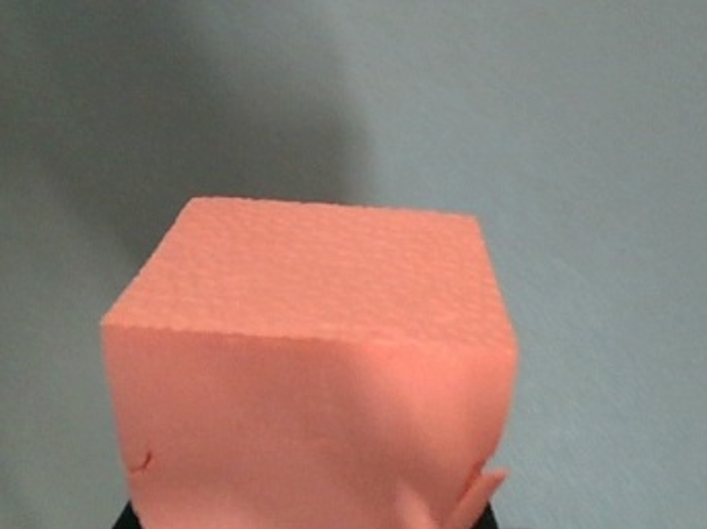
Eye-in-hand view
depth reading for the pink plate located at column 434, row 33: No pink plate visible.
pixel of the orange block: column 306, row 414
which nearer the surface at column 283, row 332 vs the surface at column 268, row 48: The surface at column 283, row 332.
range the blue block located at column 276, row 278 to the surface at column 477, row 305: Not in view.
